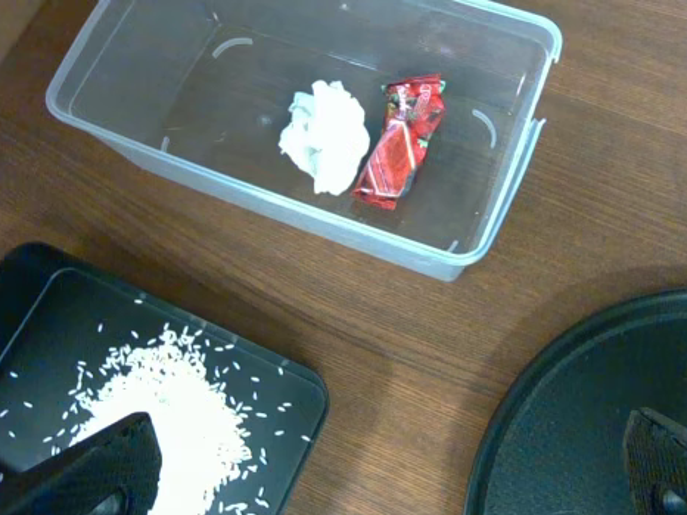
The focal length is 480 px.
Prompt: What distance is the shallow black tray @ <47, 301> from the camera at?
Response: 0.38 m.

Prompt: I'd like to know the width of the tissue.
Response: 0.07 m.

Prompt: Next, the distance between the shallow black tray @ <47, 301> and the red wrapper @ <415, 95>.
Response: 0.34 m.

